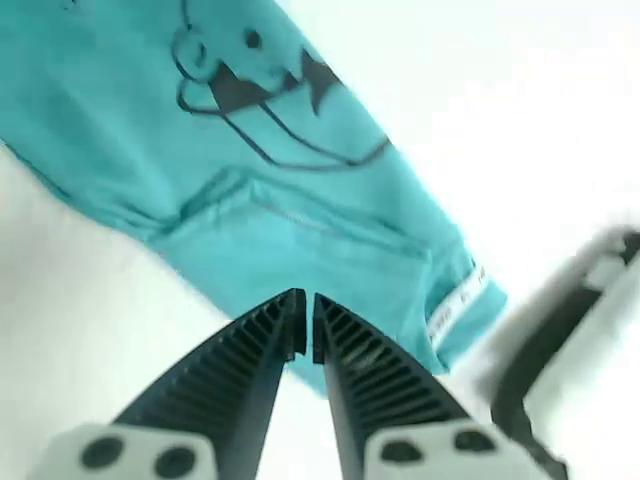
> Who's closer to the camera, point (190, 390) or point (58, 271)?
Point (190, 390).
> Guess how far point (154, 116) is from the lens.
0.220m.
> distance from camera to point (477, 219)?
0.255m.
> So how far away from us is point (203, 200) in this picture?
0.223m.
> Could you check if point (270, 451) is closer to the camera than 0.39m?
Yes.
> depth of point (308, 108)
0.229m.
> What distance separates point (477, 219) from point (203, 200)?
0.149m.
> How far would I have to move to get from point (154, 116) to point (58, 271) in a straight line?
0.090m.
